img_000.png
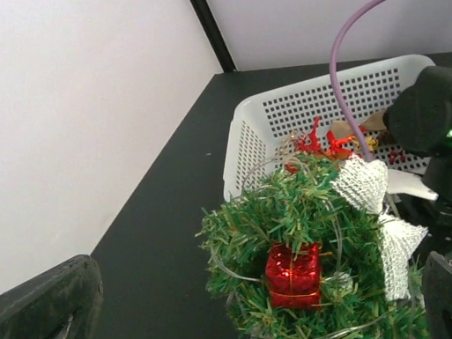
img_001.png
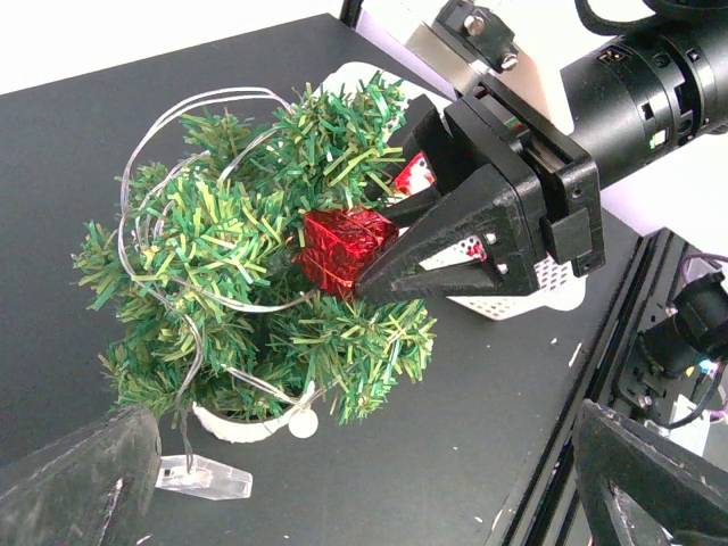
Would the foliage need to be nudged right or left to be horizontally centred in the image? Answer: Right.
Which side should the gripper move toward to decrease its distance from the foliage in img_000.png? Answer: Right.
